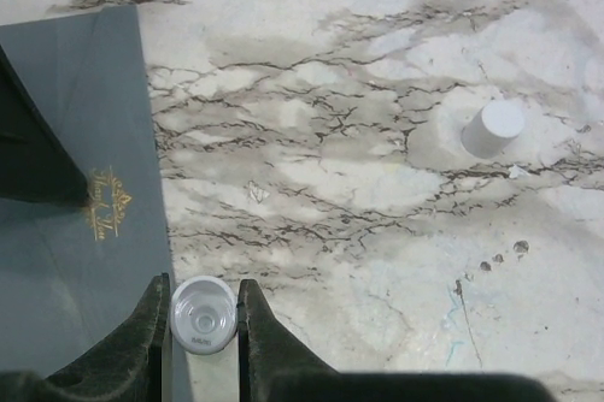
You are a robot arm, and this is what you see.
How wide is the white cap @ x=498, y=123 where the fingers would close on it? Tell me briefly.
The white cap @ x=498, y=123 is roughly 1.9 cm across.
What is the distance between the camera and the white cap @ x=498, y=123? Tell me briefly.
Along the camera's viewing axis, the white cap @ x=498, y=123 is 20.8 cm out.
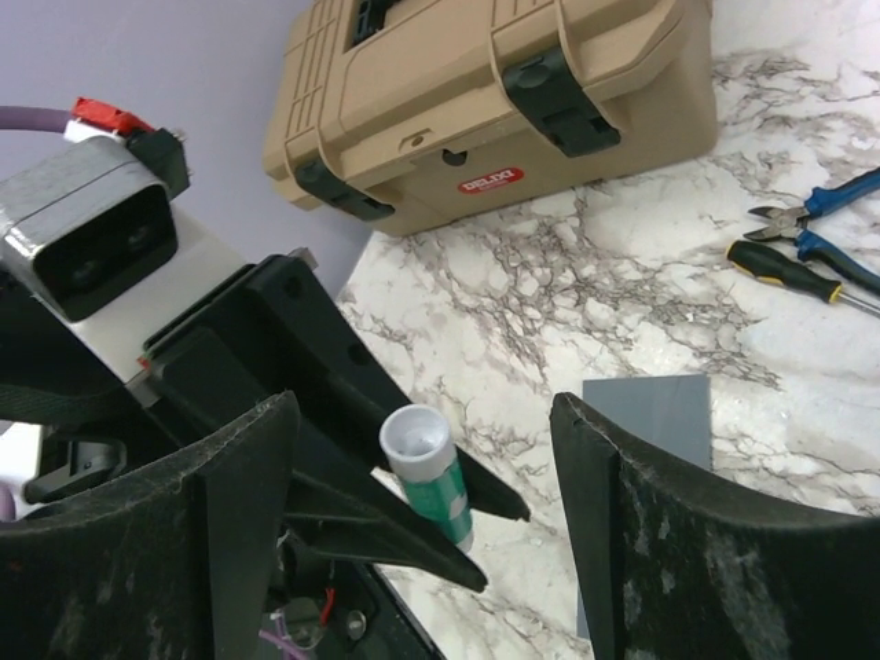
How wide is the glue stick where the fingers would close on it? Tell me briefly.
The glue stick is roughly 1.9 cm across.
What is the distance between the camera and the glue stick? Tell me briefly.
Along the camera's viewing axis, the glue stick is 15.3 cm out.
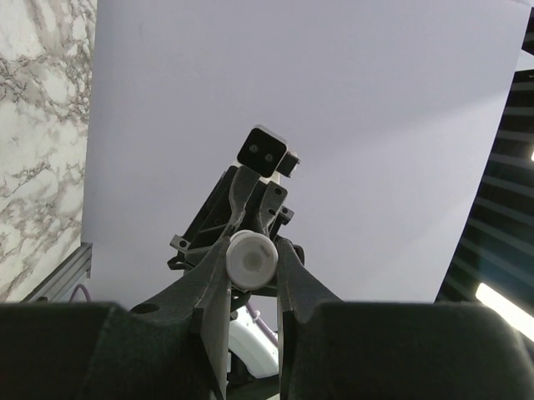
What is the distance between the camera and the white cap? Tell me briefly.
Along the camera's viewing axis, the white cap is 11.7 cm out.
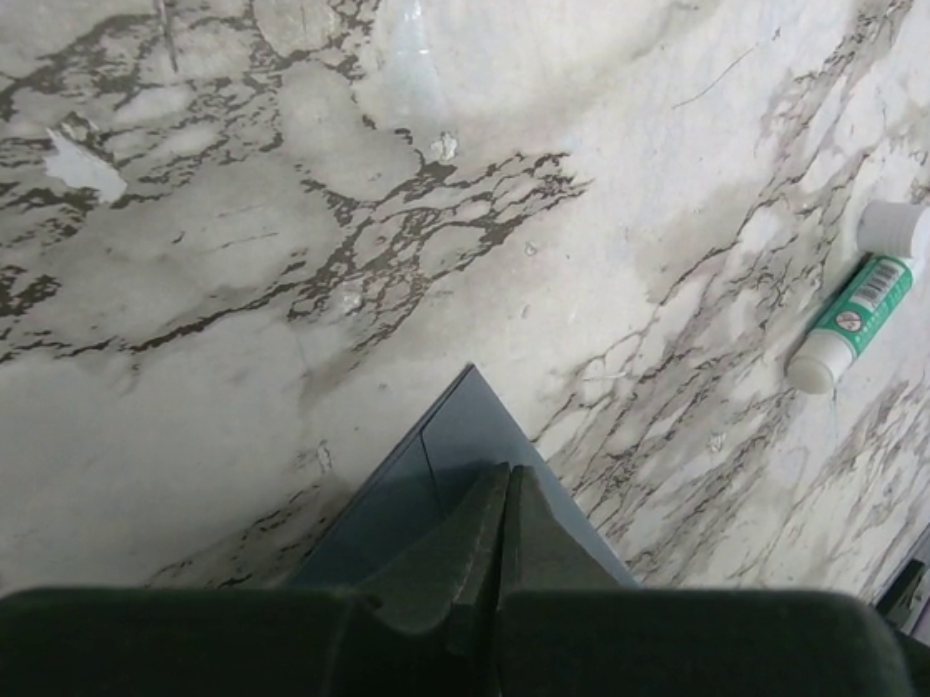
What is the distance between the camera and the small white round cap @ x=822, y=360? Tell me briefly.
Along the camera's viewing axis, the small white round cap @ x=822, y=360 is 23.4 cm out.
